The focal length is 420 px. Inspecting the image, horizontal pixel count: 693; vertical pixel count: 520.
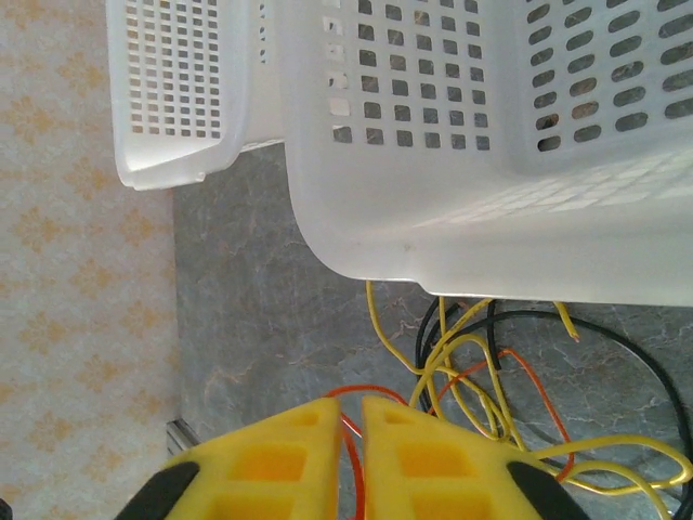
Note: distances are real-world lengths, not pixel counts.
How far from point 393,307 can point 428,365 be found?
1.82 inches

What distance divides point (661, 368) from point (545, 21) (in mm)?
151

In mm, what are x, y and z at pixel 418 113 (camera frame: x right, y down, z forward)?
(28, -60, 176)

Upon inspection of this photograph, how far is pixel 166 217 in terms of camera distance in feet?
2.172

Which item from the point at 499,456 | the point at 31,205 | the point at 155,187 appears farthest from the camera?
the point at 31,205

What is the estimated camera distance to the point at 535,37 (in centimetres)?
18.5

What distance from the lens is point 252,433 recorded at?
0.073m

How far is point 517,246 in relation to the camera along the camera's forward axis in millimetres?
92

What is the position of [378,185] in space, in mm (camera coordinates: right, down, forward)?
(10, -27, 160)

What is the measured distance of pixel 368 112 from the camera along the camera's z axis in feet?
0.556

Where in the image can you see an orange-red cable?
[368,389]

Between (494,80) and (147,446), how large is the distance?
0.730m

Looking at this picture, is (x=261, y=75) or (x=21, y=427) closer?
(x=261, y=75)

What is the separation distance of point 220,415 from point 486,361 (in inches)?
15.50

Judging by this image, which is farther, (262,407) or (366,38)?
(262,407)

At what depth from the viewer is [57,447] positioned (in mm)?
593

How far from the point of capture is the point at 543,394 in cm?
19.9

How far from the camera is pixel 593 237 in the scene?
3.19 inches
